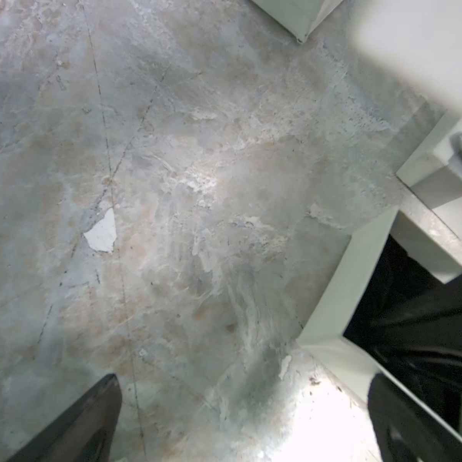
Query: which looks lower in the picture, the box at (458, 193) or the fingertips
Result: The fingertips
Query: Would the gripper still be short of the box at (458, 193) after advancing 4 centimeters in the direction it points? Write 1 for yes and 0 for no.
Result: 1
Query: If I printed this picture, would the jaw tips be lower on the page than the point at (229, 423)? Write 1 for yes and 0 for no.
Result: 0
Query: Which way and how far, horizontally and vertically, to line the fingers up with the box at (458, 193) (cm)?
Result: Right 12.3 centimeters, up 4.1 centimeters
